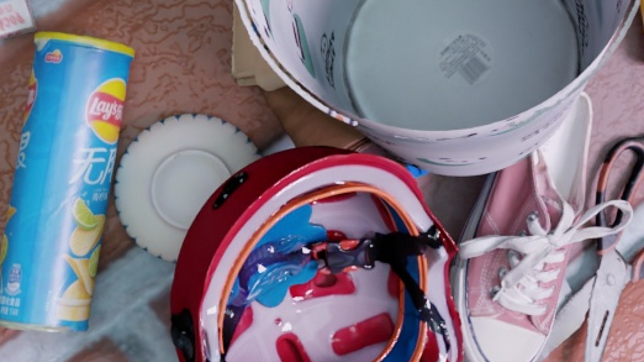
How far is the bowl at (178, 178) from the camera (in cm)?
85.1
